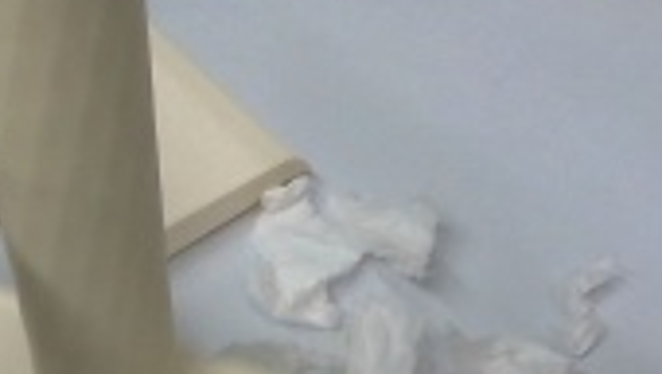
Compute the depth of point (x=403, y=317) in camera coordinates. 28.0 cm.
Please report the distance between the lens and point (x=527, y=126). 35.3 cm.
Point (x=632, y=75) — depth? 36.6 cm.
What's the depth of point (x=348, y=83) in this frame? 39.0 cm.
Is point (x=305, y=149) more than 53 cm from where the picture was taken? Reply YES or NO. NO.
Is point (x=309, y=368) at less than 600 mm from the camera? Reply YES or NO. YES.
